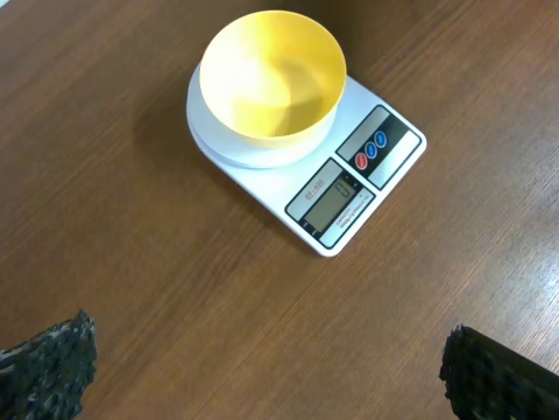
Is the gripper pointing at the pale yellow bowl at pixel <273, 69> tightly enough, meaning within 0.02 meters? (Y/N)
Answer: N.
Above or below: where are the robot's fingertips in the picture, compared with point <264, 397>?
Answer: Above.
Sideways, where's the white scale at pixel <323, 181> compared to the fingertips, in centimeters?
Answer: 4.4 centimeters to the right.
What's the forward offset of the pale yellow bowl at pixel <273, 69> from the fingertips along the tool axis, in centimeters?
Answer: About 30.7 centimeters.
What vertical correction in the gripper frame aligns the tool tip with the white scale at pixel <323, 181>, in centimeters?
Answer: 5.7 centimeters down.
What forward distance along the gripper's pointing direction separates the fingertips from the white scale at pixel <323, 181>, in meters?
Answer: About 0.254 meters.
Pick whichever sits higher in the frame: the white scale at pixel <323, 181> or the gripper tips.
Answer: The white scale at pixel <323, 181>.
